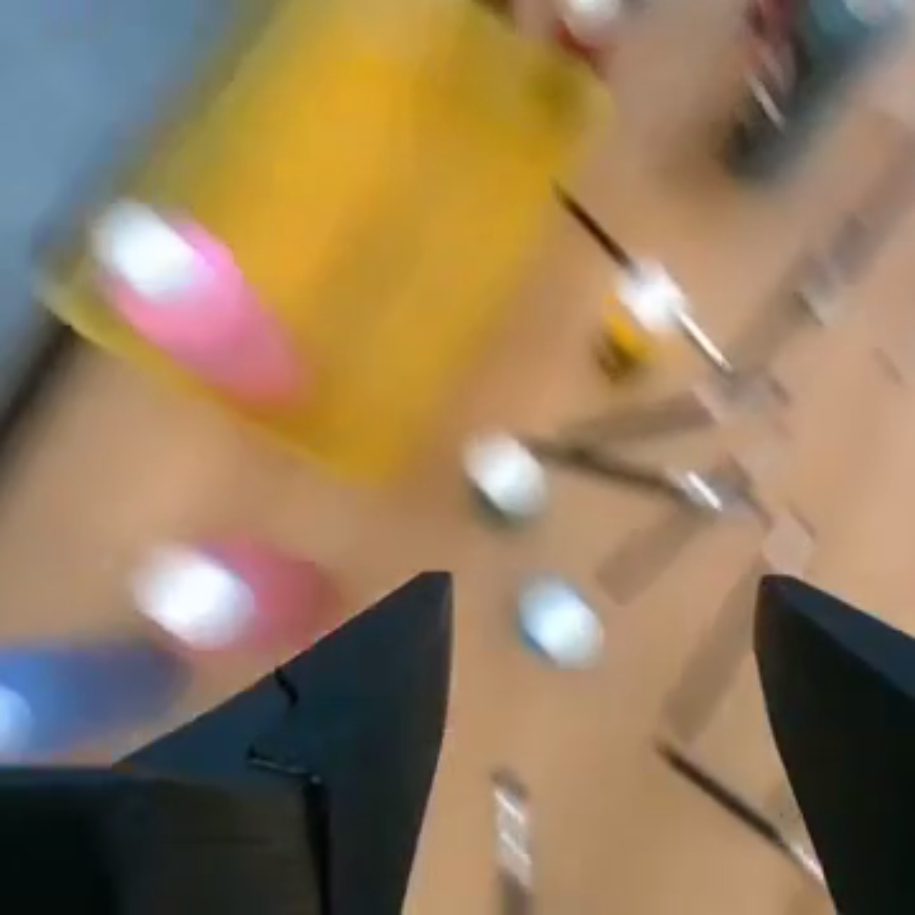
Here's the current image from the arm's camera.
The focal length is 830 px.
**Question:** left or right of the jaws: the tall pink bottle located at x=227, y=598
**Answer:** Left.

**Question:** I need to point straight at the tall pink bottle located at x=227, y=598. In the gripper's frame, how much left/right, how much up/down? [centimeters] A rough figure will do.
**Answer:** Left: 12cm, then down: 9cm.

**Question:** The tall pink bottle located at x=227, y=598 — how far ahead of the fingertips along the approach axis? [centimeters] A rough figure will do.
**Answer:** 17cm.

